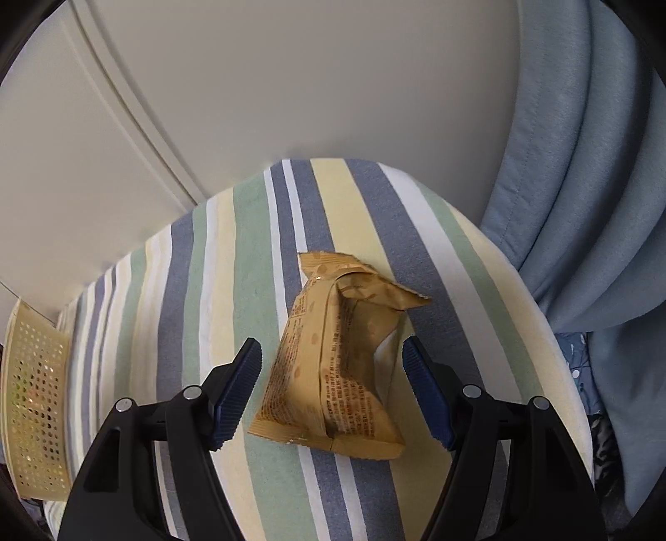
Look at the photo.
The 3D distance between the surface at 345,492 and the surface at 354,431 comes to 4.5 cm.
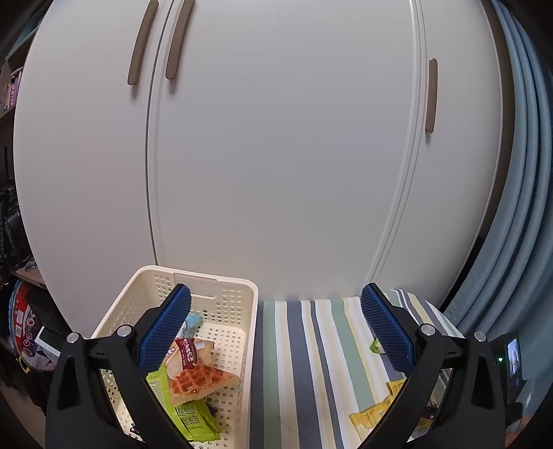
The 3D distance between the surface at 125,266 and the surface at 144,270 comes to 10.7 cm.
